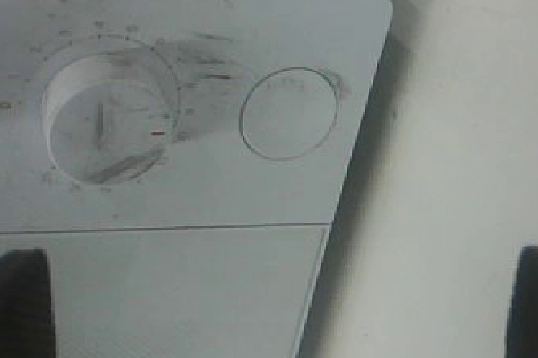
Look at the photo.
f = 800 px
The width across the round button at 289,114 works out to 1.3 inches.
